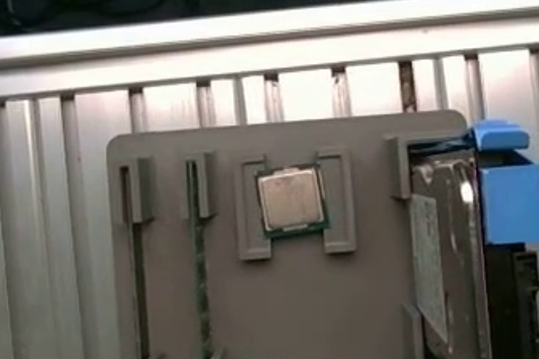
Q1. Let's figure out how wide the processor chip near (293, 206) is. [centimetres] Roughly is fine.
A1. Roughly 3 centimetres

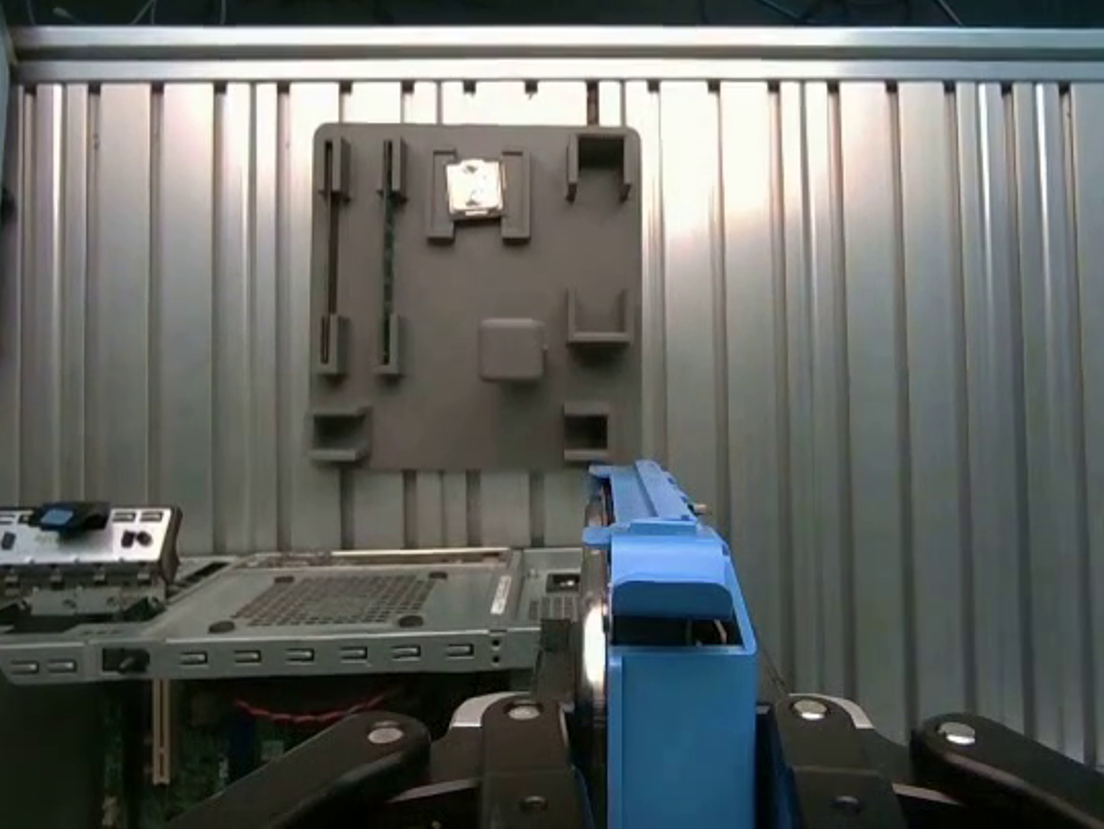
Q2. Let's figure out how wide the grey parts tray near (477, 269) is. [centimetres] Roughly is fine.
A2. Roughly 20 centimetres

